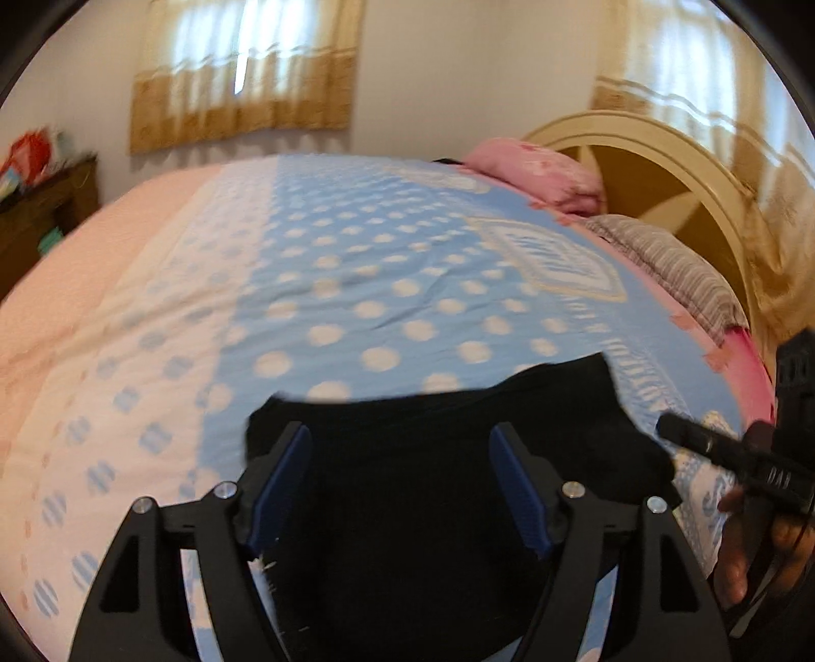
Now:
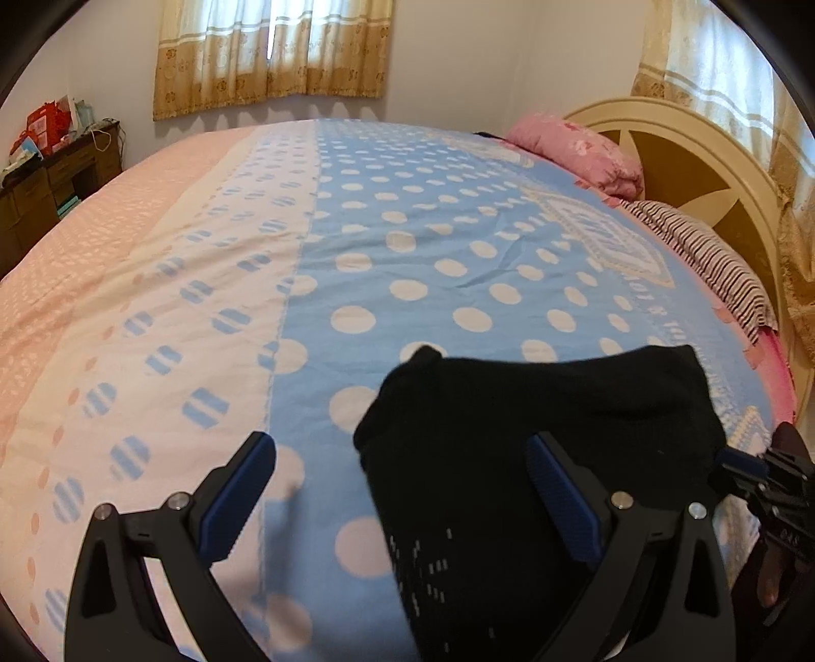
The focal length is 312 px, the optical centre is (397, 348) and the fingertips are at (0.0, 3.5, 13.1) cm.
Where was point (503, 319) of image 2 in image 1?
[411, 356]
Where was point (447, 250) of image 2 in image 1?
[371, 292]
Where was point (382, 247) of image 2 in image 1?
[310, 294]
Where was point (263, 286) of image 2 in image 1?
[205, 336]
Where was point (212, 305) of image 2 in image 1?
[164, 353]
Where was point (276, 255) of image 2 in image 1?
[217, 307]
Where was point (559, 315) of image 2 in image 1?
[473, 347]
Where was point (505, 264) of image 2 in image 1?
[425, 300]
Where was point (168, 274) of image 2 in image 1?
[130, 325]
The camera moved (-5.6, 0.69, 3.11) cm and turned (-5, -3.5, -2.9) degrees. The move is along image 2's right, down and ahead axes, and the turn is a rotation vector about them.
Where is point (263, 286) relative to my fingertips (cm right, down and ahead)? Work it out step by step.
Match in image 1: (205, 336)
Lens distortion: too large to triangulate
Depth by eye ~ 22.4 cm
Right of the camera ~ -10.4 cm
Down from the camera ~ -4.8 cm
Offset = (right, down, depth) - fingertips = (-10.4, -4.8, 22.4) - (0.0, 3.5, 13.1) = (-10.4, -8.3, 9.3) cm
Between the fingers? no
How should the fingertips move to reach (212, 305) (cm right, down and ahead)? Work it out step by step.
Match in image 1: (164, 353)
Lens distortion: too large to triangulate
Depth by eye ~ 20.3 cm
Right of the camera ~ -13.9 cm
Down from the camera ~ -3.2 cm
Offset = (right, down, depth) - fingertips = (-13.9, -3.2, 20.3) - (0.0, 3.5, 13.1) = (-13.9, -6.7, 7.2) cm
Between the fingers? no
